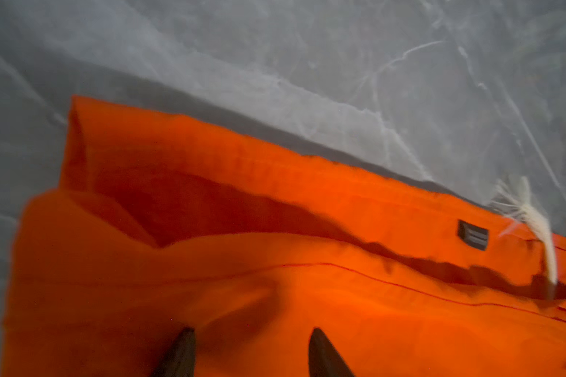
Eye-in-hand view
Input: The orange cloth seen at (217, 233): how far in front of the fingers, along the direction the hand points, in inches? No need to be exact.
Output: 1 in along the approach axis.
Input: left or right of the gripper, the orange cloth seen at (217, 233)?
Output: Left for the orange cloth seen at (217, 233).
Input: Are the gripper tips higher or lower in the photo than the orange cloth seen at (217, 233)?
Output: In the photo, the gripper tips appear lower than the orange cloth seen at (217, 233).
